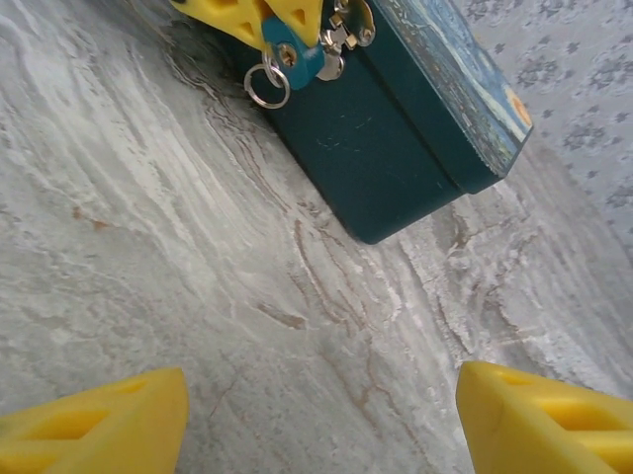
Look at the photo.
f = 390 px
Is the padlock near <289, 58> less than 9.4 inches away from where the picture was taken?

Yes

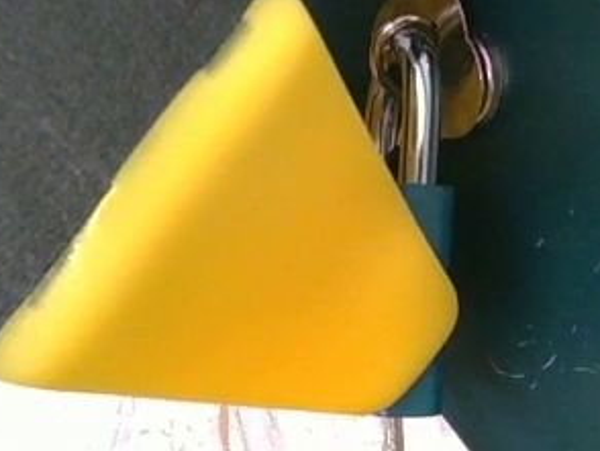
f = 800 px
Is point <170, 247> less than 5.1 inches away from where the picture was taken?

Yes

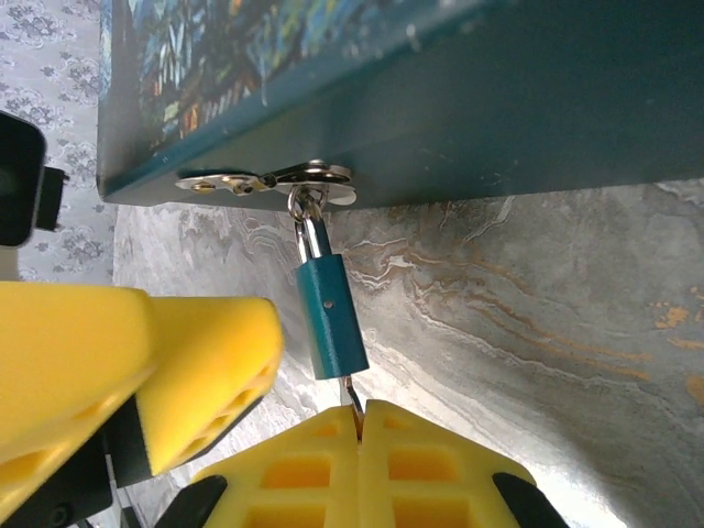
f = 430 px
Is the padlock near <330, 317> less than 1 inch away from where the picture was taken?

No

